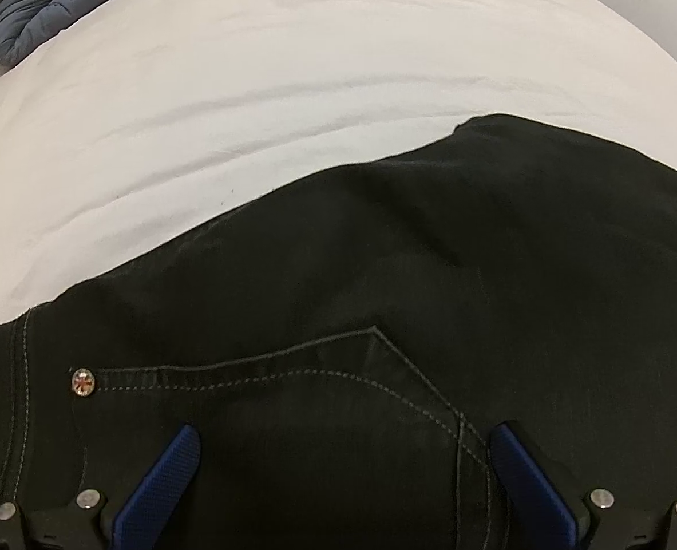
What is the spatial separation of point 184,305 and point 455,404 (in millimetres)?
112

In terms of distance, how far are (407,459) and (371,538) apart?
3.0 cm

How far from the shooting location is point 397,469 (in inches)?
4.10

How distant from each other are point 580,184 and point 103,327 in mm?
259

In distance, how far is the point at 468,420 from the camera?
113 mm

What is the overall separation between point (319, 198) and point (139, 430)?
12.6cm

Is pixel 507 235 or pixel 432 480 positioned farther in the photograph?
pixel 507 235

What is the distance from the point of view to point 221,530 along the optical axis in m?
0.094

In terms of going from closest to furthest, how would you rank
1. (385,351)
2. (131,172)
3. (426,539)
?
1. (426,539)
2. (385,351)
3. (131,172)

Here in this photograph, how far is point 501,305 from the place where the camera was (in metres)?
0.135

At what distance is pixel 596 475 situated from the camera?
0.318ft

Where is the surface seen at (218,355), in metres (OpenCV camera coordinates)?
(-0.046, 0.030, 0.126)

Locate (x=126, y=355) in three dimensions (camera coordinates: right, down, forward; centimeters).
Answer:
(-8.8, 3.1, 12.6)

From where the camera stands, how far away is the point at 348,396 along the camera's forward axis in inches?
4.67

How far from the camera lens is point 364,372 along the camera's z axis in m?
0.123

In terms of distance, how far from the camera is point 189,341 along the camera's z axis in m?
0.128

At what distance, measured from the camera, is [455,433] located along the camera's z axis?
0.111m

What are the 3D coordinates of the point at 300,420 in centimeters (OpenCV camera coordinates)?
(-1.3, 5.0, 11.4)

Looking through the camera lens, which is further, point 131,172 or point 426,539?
point 131,172

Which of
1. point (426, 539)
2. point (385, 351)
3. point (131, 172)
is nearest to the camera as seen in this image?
point (426, 539)

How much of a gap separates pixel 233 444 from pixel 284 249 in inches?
3.16

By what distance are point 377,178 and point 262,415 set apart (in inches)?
4.53

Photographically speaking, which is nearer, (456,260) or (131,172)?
(456,260)
